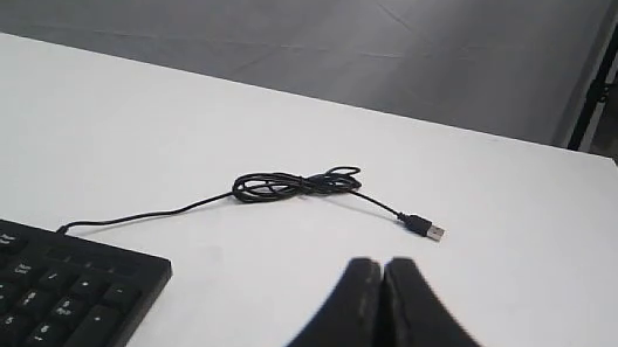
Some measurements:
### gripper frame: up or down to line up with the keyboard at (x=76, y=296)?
It's down.

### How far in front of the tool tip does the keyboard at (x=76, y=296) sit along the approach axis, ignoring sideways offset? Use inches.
Approximately 7.4 in.

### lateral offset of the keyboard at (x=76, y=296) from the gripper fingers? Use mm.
Something like 169 mm left.

